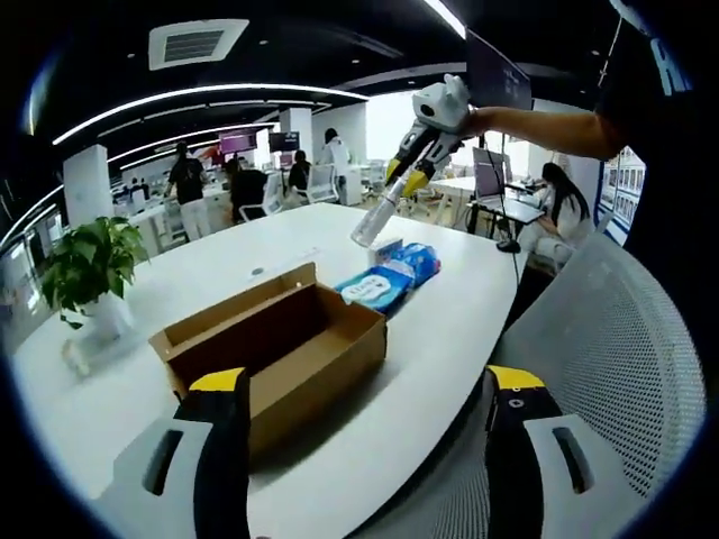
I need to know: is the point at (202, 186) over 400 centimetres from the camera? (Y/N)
N.

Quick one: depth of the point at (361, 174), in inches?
~181.5 inches.

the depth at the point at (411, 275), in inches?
~20.8 inches.

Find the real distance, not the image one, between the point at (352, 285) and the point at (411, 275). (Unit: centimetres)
~13.7 centimetres.

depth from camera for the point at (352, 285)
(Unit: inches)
~19.4 inches.

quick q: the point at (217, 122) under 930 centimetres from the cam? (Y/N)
Y.

